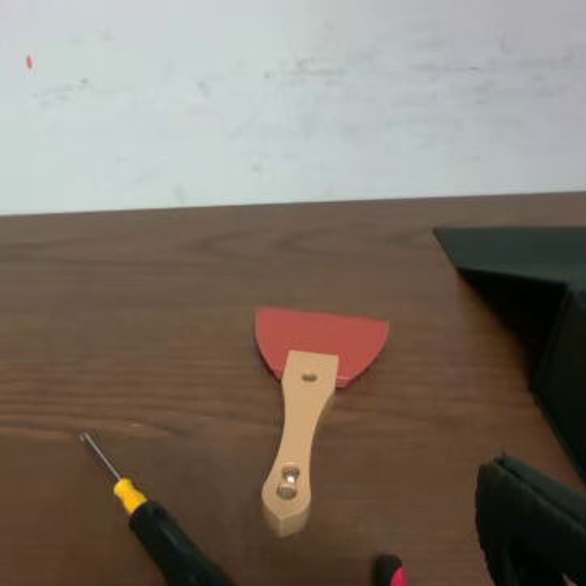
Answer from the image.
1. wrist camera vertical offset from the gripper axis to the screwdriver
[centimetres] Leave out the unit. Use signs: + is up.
-14.2
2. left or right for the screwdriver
left
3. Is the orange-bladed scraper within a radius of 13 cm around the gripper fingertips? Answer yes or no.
no
